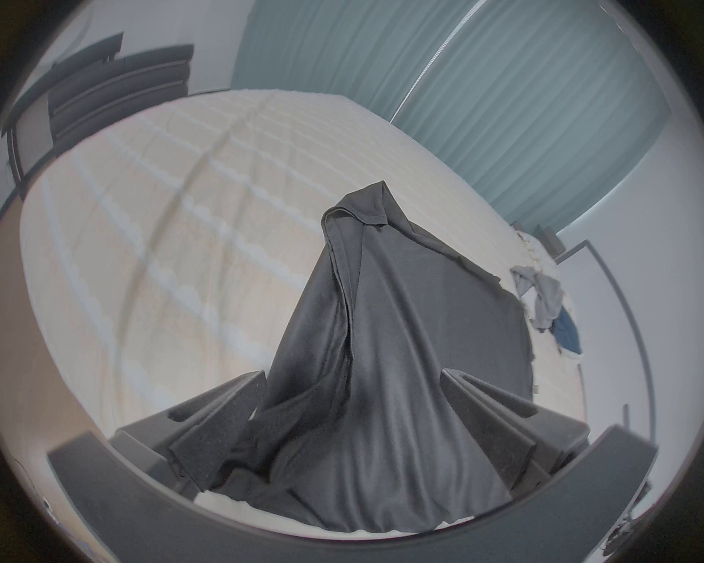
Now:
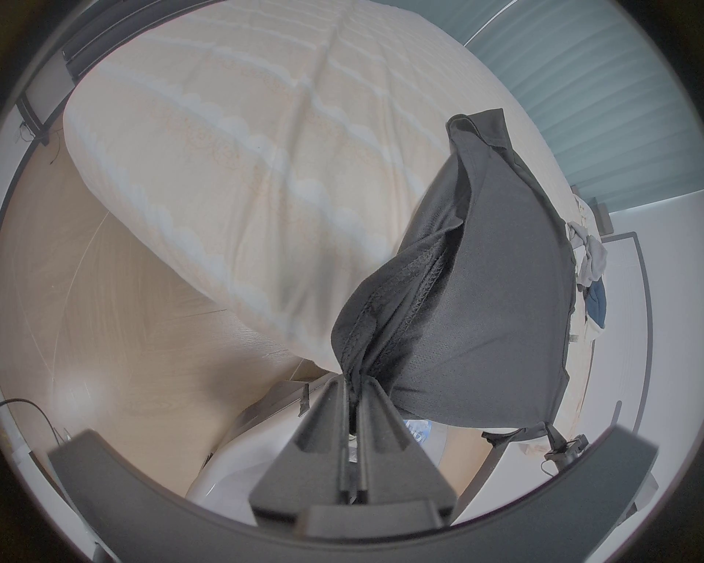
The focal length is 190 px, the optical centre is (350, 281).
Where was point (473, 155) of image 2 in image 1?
[326, 275]
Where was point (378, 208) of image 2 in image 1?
[187, 381]
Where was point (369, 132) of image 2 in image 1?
[190, 294]
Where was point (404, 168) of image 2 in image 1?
[222, 327]
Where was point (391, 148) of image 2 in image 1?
[211, 306]
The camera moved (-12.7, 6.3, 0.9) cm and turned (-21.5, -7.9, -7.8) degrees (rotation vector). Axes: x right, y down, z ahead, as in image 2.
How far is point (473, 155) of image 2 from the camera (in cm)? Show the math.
In image 1: (326, 275)
Lens distortion: too large to triangulate
Depth by eye ~ 16.2 cm
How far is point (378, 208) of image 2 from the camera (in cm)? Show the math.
In image 1: (187, 381)
Lens distortion: too large to triangulate
Depth by eye ~ 12.4 cm
